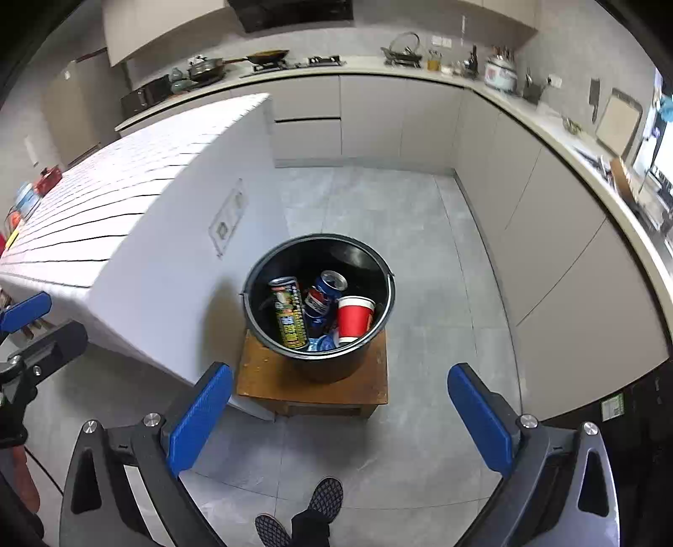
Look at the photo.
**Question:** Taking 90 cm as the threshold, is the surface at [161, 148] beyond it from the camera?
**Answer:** no

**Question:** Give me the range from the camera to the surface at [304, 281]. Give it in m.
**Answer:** 0.520 m

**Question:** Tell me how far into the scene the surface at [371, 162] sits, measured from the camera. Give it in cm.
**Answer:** 176.0 cm

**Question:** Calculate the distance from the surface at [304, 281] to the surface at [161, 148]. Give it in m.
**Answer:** 0.417 m

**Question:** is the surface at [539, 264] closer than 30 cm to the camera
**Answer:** no

